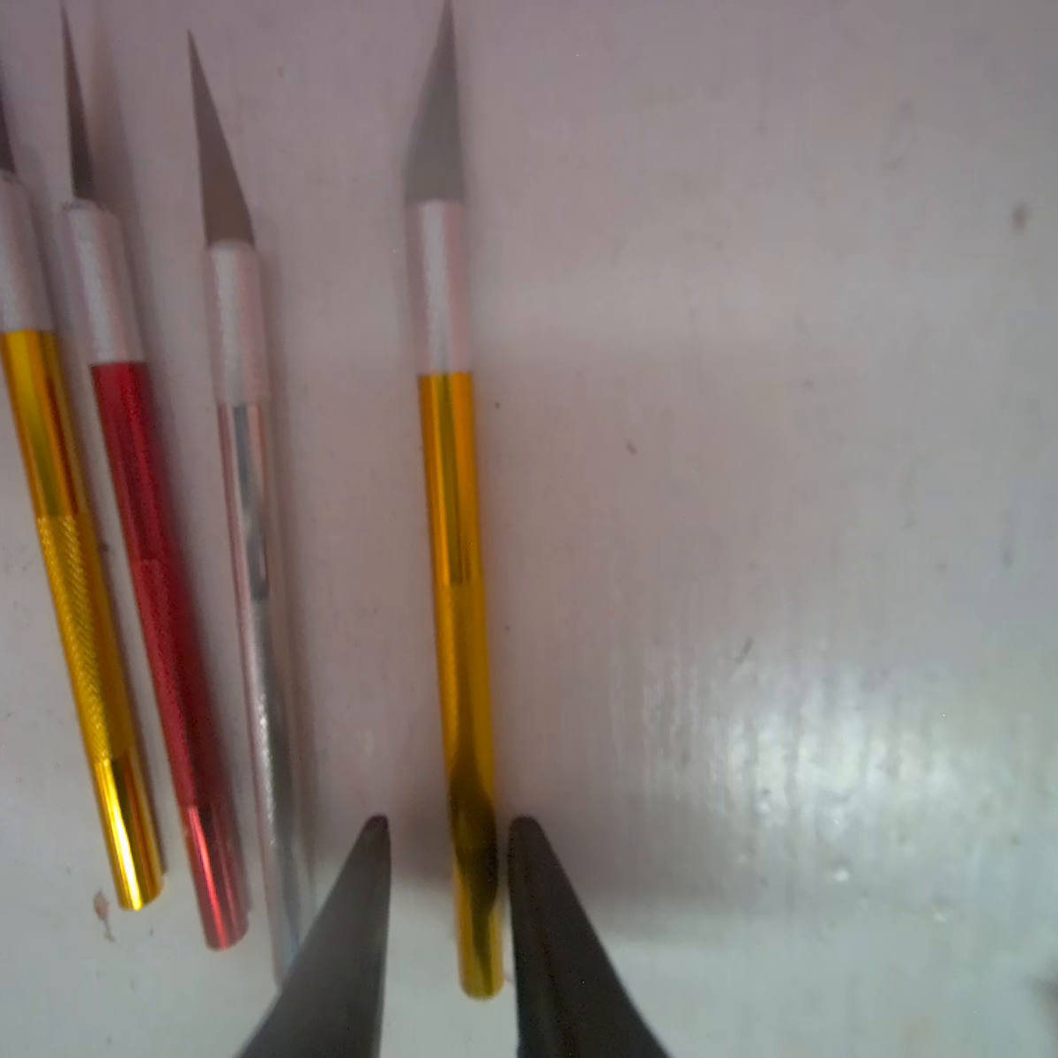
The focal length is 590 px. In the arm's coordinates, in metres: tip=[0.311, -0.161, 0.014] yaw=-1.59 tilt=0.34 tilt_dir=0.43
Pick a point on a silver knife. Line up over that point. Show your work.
Silver knife: at (258, 586)
Going straight down, the gripper lands at: (447, 854)
Error right in the picture ≈ -0.028 m
Error up in the picture ≈ 0.041 m
Picture right, in the arm's axes = (cos(yaw), sin(yaw)) = (cos(-1.59), sin(-1.59)) = (-0.019, -1.000)
Picture up, in the arm's axes = (-sin(yaw), cos(yaw)) = (1.000, -0.019)
Move = error right × picture right + error up × picture up = -0.028 × (-0.019, -1.000) + 0.041 × (1.000, -0.019) = (0.042, 0.027) m
Goal = tip + move = (0.311, -0.161) + (0.042, 0.027) = (0.353, -0.134) m
Length of the move = √(0.042² + 0.027²) = 0.050 m
Lined up before the move (within 0.02 m)? 0.050 ≥ 0.02, so no
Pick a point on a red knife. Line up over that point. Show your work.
Red knife: at (158, 586)
Going straight down, the gripper lands at: (447, 854)
Error right in the picture ≈ -0.045 m
Error up in the picture ≈ 0.040 m
Picture right, in the arm's axes = (cos(yaw), sin(yaw)) = (cos(-1.59), sin(-1.59)) = (-0.019, -1.000)
Picture up, in the arm's axes = (-sin(yaw), cos(yaw)) = (1.000, -0.019)
Move = error right × picture right + error up × picture up = -0.045 × (-0.019, -1.000) + 0.040 × (1.000, -0.019) = (0.041, 0.044) m
Goal = tip + move = (0.311, -0.161) + (0.041, 0.044) = (0.352, -0.117) m
Length of the move = √(0.041² + 0.044²) = 0.060 m
Lined up before the move (within 0.02 m)? 0.060 ≥ 0.02, so no
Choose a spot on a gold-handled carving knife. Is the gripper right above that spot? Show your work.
Gold-handled carving knife: at (458, 586)
Going straight down, the gripper lands at: (447, 854)
Error right in the picture ≈ 0.002 m
Error up in the picture ≈ 0.042 m
Picture right, in the arm's axes = (cos(yaw), sin(yaw)) = (cos(-1.59), sin(-1.59)) = (-0.019, -1.000)
Picture up, in the arm's axes = (-sin(yaw), cos(yaw)) = (1.000, -0.019)
Move = error right × picture right + error up × picture up = 0.002 × (-0.019, -1.000) + 0.042 × (1.000, -0.019) = (0.042, -0.003) m
Goal = tip + move = (0.311, -0.161) + (0.042, -0.003) = (0.353, -0.164) m
Length of the move = √(0.042² + (-0.003)²) = 0.042 m
Lined up (within 0.02 m)? 0.042 ≥ 0.02, so no
